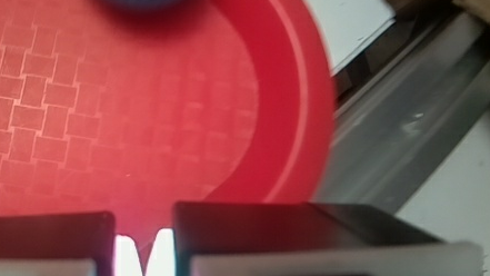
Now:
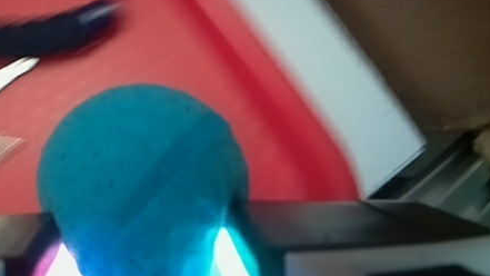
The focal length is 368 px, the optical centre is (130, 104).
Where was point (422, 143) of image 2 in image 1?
[391, 12]
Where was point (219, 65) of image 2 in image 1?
out of view
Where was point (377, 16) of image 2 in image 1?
out of view
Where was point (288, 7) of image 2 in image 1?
out of view
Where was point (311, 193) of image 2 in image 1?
[265, 59]
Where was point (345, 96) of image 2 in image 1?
out of view
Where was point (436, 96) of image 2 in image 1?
out of view
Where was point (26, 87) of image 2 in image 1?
out of view
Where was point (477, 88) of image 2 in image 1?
out of view
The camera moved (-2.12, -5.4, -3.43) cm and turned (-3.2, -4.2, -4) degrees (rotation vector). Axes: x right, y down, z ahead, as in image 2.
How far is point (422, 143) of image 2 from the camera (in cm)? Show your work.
Match in image 1: (391, 12)
Lens distortion: too large to triangulate
Depth ≈ 16.2 cm
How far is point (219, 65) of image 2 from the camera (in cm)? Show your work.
Match in image 1: out of view, so can't triangulate
Depth ≈ 15.9 cm
